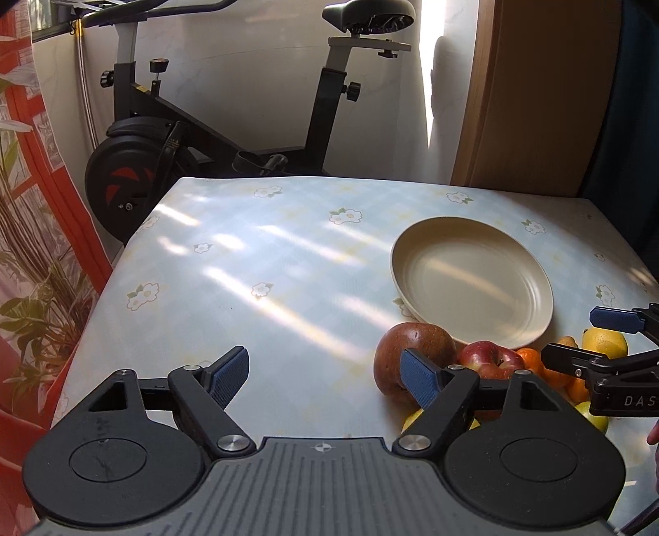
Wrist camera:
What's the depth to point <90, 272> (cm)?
60.6cm
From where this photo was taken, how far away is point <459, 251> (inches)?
13.8in
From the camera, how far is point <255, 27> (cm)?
71.7cm
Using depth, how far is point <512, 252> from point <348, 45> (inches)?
23.3in
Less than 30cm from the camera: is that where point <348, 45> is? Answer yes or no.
No
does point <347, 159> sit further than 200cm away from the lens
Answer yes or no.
No
